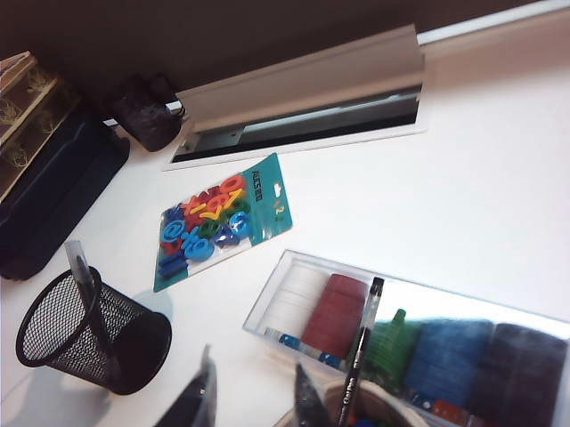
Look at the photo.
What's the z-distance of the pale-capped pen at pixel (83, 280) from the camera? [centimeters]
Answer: 35.0cm
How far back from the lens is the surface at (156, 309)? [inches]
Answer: 17.2in
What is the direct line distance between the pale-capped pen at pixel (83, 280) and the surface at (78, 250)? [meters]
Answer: 0.027m
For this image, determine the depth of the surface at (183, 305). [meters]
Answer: 0.421m
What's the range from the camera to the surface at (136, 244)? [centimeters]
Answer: 53.0cm
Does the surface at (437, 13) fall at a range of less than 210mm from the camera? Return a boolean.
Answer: false
